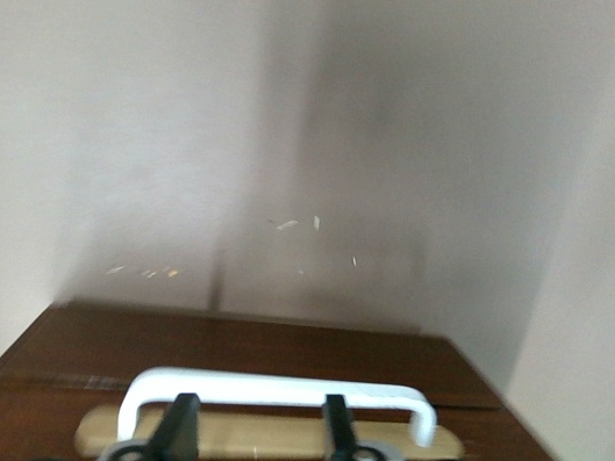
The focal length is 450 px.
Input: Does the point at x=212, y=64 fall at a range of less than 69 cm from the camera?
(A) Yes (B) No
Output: (A) Yes
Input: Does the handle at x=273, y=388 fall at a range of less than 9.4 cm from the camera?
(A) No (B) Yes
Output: (A) No
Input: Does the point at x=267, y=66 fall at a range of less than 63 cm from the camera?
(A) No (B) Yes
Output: (B) Yes
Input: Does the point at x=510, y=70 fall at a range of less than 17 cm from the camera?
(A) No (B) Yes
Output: (A) No
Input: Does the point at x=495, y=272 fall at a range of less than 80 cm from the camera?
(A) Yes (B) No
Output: (A) Yes
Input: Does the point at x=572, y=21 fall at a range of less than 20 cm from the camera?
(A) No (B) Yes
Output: (A) No
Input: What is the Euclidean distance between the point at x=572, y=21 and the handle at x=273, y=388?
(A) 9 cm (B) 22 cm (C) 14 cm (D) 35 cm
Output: (D) 35 cm
